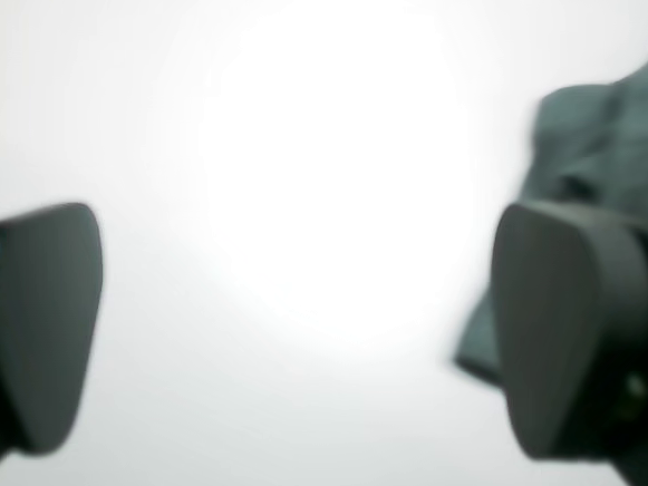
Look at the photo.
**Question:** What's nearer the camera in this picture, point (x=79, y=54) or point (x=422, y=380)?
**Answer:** point (x=422, y=380)

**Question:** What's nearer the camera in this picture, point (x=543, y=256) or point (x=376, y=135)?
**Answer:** point (x=543, y=256)

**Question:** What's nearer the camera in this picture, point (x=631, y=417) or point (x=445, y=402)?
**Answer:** point (x=631, y=417)

